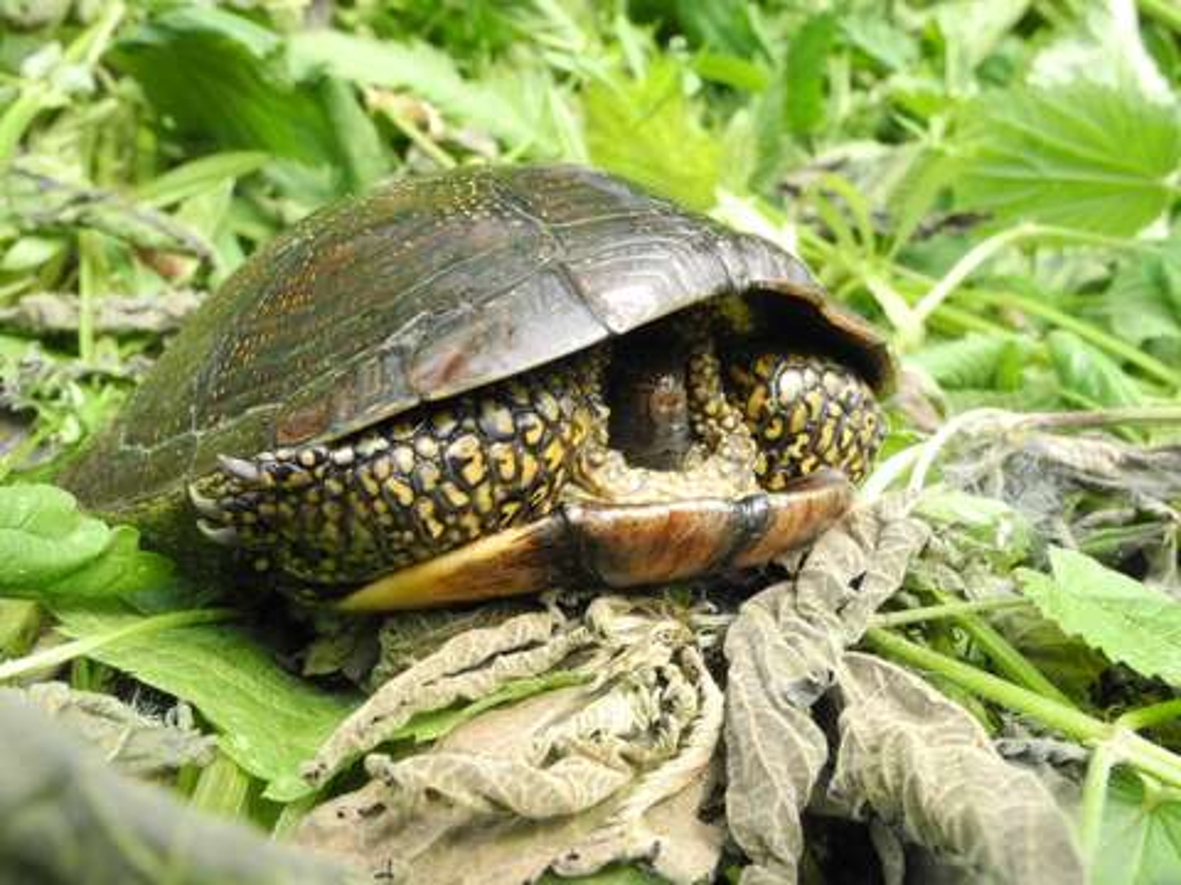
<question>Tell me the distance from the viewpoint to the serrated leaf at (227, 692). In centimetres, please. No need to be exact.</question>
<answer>33cm.</answer>
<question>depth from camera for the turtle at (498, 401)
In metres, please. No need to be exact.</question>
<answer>0.34m.</answer>
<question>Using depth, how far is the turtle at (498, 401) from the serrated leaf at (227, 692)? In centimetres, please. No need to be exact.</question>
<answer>6cm.</answer>
